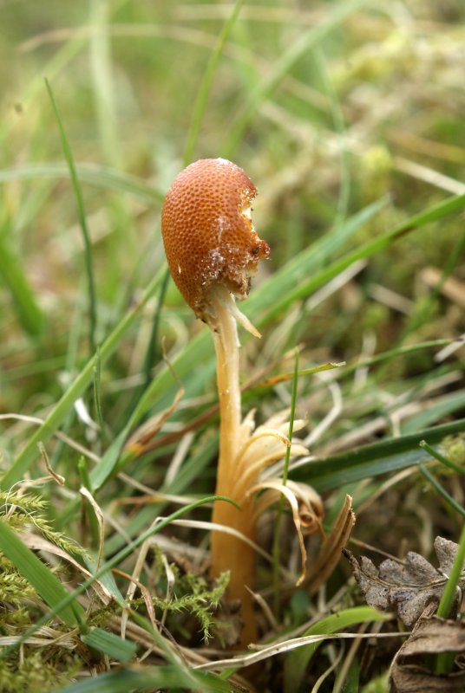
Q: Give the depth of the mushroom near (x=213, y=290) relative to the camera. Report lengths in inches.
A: ~3.1in
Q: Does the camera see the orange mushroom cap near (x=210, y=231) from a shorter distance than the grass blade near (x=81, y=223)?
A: yes
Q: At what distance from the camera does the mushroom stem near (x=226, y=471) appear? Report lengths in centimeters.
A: ~8.7cm
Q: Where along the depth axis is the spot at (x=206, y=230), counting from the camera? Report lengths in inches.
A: ~3.0in
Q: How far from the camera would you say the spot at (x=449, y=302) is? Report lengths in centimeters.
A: ~11.8cm
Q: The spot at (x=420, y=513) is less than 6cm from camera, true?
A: no
